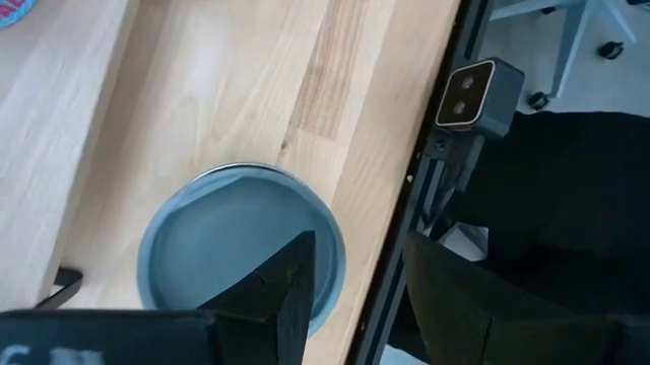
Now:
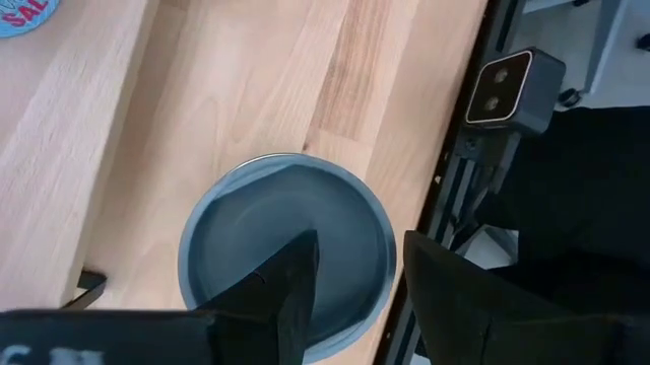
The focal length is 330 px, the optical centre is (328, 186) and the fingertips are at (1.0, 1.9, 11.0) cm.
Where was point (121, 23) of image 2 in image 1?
[100, 21]
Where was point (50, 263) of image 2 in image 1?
[26, 261]
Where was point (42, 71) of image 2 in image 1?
[19, 67]
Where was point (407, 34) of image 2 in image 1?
[382, 40]
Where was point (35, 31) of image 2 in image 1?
[11, 27]
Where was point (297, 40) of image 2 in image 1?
[276, 41]
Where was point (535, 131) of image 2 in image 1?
[497, 134]
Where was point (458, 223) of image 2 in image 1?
[429, 219]
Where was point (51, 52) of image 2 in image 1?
[28, 47]
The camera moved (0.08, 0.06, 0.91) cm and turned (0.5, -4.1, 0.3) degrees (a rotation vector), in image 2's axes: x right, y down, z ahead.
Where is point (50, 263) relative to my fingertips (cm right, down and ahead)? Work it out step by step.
In image 1: (26, 261)
Lens distortion: small
Corrected for the turn = (26, 261) rotated by (-0.5, 4.1, -0.3) degrees = (67, 261)
Disparity in x = 67 - 50 = 17 px
Pixels from centre = 67 - 328 = -261 px
Depth = (focal length × move right - pixels from centre × move ahead) / disparity = (330 × 0.08 - (-261) × 0.91) / 17 = (26.4 - (-237.51)) / 17 = 263.91 / 17 = 15.5 cm
Right of the camera ≈ -13.3 cm
Down from the camera ≈ 3.7 cm
From the fingertips = (right, down, depth) - fingertips = (-13.3, 3.7, 15.5) - (1.0, 1.9, 11.0) = (-14.3, 1.8, 4.5) cm
Between the fingers? no
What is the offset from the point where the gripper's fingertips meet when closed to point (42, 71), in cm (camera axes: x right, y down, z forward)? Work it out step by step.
In image 1: (19, 67)
Lens distortion: small
Corrected for the turn = (19, 67) rotated by (-0.5, 4.1, -0.3) degrees = (61, 79)
Disparity in x = 61 - 42 = 19 px
Pixels from centre = 61 - 328 = -267 px
Depth = (focal length × move right - pixels from centre × move ahead) / disparity = (330 × 0.08 - (-267) × 0.91) / 19 = (26.4 - (-242.97)) / 19 = 269.37 / 19 = 14.2 cm
Right of the camera ≈ -12.5 cm
Down from the camera ≈ -5.0 cm
From the fingertips = (right, down, depth) - fingertips = (-12.5, -5.0, 14.2) - (1.0, 1.9, 11.0) = (-13.5, -6.9, 3.2) cm
Between the fingers? no
